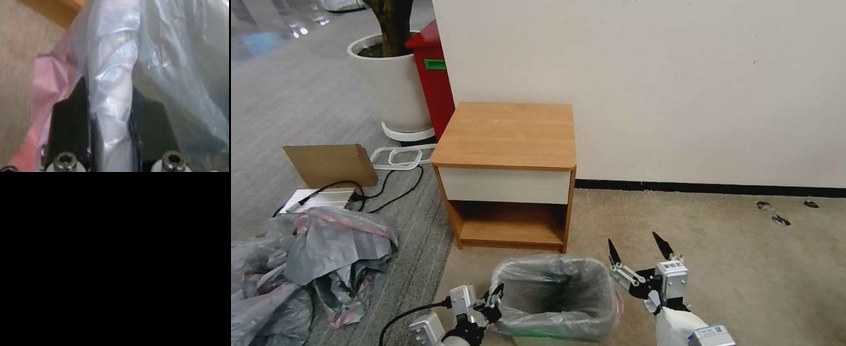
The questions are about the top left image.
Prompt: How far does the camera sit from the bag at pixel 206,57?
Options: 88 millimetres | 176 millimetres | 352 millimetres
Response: 176 millimetres

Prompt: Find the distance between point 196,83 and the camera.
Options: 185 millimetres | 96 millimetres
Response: 185 millimetres

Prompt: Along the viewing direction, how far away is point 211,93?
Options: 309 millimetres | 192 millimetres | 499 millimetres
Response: 192 millimetres

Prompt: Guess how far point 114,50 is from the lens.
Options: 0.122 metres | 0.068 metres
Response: 0.122 metres

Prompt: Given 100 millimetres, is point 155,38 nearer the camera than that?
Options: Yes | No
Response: No

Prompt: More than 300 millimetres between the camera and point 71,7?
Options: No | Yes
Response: Yes

